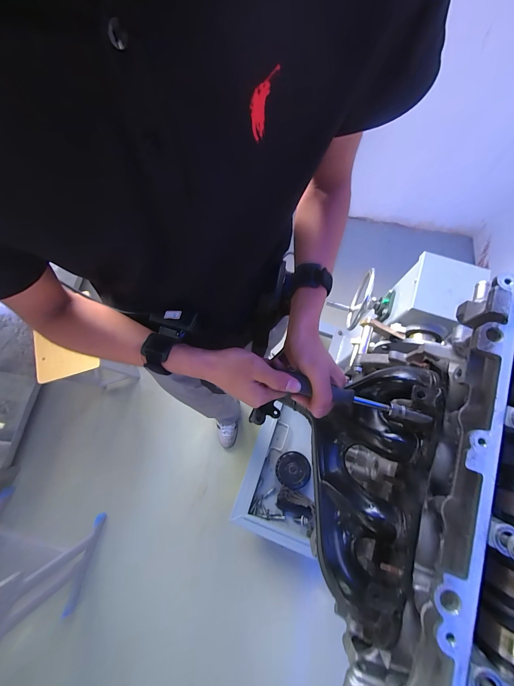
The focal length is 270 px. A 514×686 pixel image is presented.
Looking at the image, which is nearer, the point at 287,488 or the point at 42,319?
the point at 42,319

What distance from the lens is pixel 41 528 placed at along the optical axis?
1.095 m

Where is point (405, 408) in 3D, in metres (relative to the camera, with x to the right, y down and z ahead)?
(0.169, 0.075, 0.304)

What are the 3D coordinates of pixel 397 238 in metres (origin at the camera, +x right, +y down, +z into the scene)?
(0.807, -0.599, 1.534)

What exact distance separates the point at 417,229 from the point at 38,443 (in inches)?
88.73

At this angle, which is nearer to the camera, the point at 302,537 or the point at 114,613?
the point at 302,537

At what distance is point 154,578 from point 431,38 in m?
1.805

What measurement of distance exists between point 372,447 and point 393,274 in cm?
138.8

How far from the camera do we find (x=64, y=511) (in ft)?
3.667

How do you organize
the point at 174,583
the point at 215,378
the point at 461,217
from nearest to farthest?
the point at 215,378
the point at 174,583
the point at 461,217

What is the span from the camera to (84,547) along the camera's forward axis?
1.130m

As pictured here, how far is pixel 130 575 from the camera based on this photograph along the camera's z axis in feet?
3.978

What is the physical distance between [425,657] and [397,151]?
1880mm

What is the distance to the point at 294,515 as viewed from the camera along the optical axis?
41.79 inches

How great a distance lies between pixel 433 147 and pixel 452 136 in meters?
0.087

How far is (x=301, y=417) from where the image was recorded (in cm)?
117.0

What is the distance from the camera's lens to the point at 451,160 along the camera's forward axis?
1.340 meters

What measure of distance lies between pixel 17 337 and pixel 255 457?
4.303ft

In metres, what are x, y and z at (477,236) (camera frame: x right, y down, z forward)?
(1.224, -0.592, 1.480)

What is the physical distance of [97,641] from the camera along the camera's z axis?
111.0cm

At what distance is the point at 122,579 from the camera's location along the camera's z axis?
1.195m

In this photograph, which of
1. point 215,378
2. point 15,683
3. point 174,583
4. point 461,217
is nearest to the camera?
point 215,378

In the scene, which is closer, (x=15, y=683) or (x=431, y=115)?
(x=15, y=683)
